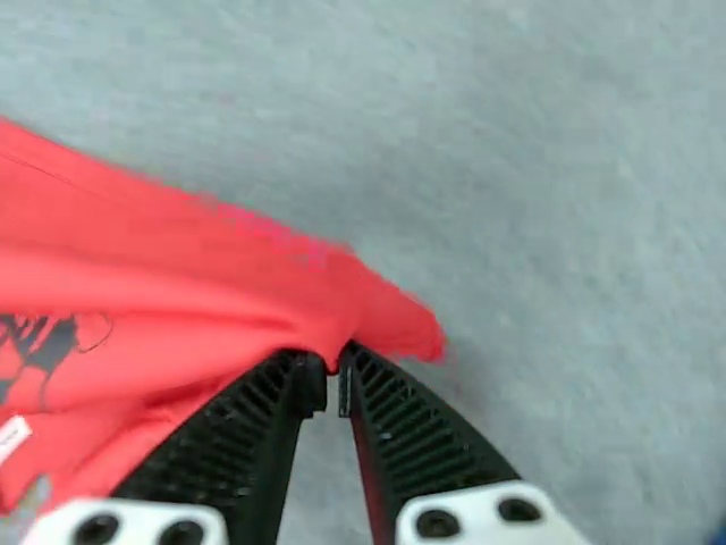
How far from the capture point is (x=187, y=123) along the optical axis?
0.948ft

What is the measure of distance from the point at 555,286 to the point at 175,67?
9.74 inches

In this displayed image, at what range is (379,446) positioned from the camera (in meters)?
0.091

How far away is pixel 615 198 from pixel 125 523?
30.6 cm

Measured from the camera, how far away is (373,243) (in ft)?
0.949

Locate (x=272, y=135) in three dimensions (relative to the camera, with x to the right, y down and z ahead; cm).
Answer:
(-4.3, -7.3, 29.2)

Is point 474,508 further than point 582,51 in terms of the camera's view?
No

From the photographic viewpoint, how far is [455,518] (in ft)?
0.237

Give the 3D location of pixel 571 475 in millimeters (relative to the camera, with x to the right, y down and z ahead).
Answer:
(121, 115, 284)

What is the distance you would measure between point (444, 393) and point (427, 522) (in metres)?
0.217

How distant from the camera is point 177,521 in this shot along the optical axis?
0.235 feet

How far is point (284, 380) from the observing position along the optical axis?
11.4 centimetres

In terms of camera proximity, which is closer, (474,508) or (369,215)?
(474,508)

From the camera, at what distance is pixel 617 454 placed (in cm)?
28.7

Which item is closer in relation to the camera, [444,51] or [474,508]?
[474,508]

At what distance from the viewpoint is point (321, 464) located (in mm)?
276

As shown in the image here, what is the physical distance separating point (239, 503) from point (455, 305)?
0.224 m
